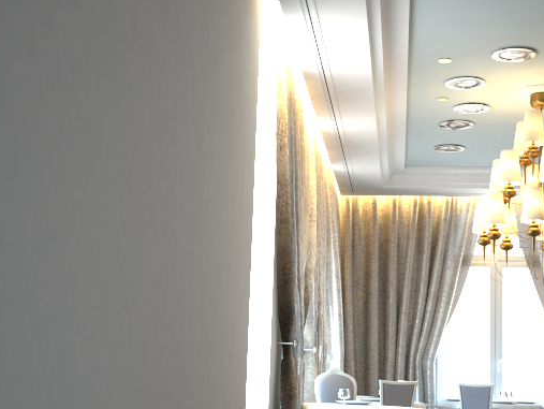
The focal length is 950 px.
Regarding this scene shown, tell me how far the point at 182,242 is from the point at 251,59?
2.74 meters

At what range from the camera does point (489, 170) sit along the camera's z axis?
14.4m

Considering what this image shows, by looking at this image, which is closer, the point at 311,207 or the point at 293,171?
the point at 293,171

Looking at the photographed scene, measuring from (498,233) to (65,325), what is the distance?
7290mm

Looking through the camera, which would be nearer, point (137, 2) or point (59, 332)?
point (59, 332)

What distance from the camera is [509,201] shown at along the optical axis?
10164 millimetres

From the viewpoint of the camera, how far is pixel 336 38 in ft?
27.6

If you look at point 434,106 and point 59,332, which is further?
point 434,106

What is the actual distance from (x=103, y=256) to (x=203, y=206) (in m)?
2.00

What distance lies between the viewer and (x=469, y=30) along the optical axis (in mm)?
8860

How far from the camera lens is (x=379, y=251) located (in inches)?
614

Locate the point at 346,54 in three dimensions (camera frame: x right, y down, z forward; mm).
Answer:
(675, -1370, 8814)

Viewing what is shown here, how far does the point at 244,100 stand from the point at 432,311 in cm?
856

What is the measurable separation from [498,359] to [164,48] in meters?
11.7

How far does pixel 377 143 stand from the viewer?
39.7 feet

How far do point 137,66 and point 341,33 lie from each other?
4.18 m

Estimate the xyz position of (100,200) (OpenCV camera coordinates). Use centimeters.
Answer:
(-70, -2, 384)

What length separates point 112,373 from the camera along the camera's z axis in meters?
4.00

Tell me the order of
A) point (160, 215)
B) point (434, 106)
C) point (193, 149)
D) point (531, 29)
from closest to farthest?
point (160, 215)
point (193, 149)
point (531, 29)
point (434, 106)

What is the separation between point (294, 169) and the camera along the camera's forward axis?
30.5 ft

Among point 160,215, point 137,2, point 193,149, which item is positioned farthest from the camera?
point 193,149

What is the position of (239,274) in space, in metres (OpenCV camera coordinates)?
(-0.25, 0.53, 7.21)

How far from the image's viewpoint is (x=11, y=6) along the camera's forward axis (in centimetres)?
296
